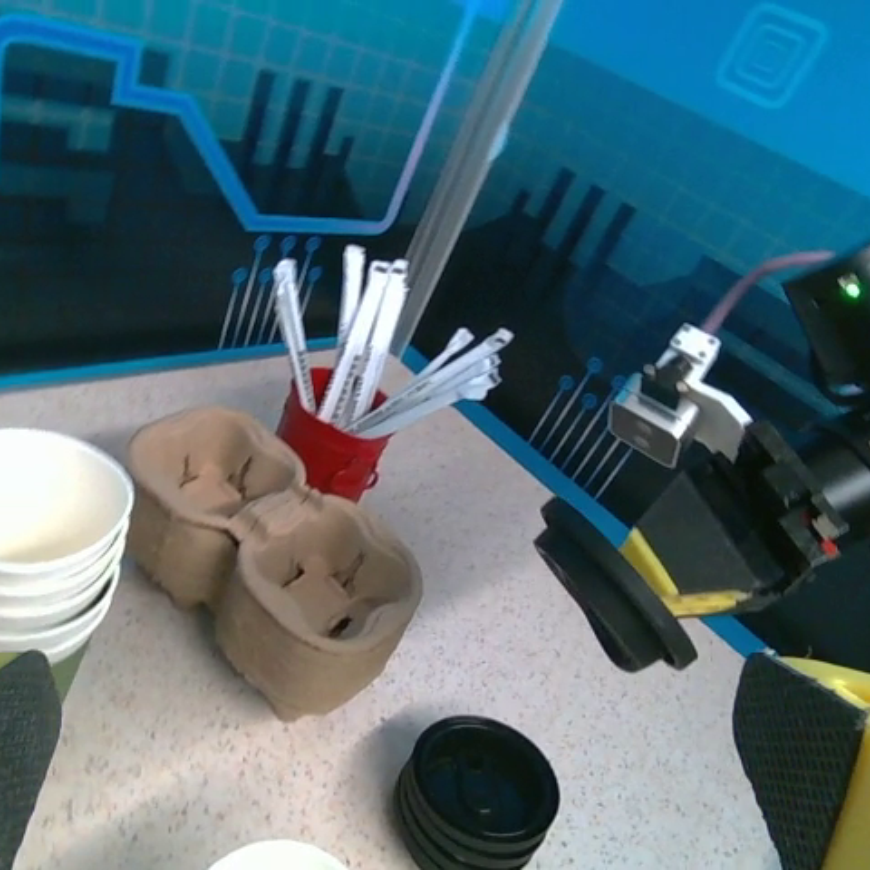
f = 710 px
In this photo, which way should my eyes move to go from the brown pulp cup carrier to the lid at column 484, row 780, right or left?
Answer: right
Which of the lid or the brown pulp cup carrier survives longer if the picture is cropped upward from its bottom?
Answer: the brown pulp cup carrier
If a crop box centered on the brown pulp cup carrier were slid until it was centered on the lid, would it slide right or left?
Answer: right
